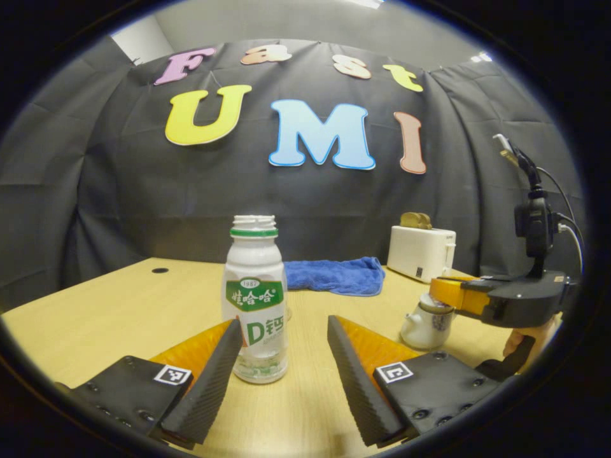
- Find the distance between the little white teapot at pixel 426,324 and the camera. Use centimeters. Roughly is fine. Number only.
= 20
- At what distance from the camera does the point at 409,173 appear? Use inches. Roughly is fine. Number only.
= 26
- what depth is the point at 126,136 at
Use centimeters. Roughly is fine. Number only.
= 45
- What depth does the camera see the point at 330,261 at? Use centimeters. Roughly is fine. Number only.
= 59
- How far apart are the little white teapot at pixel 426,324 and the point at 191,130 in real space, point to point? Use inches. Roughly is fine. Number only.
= 32
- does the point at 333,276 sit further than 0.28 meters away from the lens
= yes
